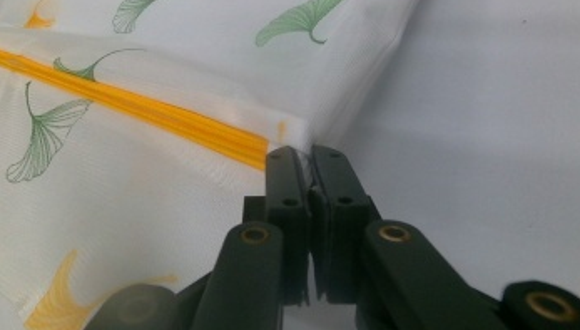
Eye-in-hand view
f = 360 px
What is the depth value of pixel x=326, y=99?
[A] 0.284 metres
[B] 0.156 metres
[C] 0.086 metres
B
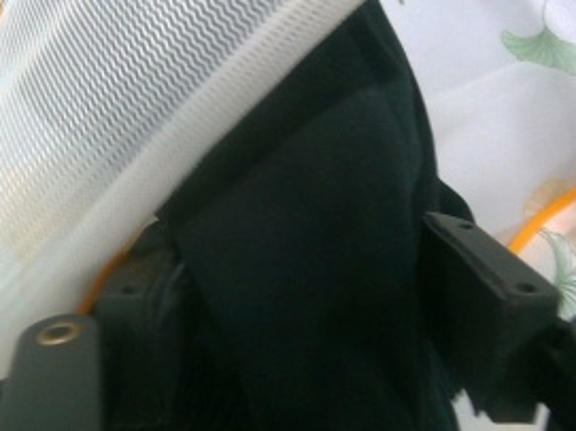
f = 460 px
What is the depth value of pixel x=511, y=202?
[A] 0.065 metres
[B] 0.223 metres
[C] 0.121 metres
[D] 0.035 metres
B
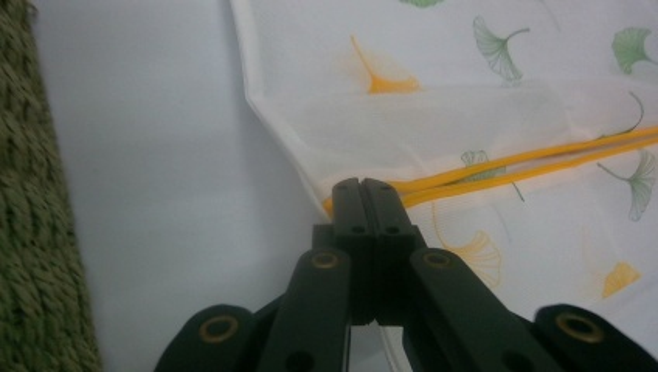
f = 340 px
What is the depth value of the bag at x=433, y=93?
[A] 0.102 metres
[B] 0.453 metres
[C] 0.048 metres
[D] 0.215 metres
D
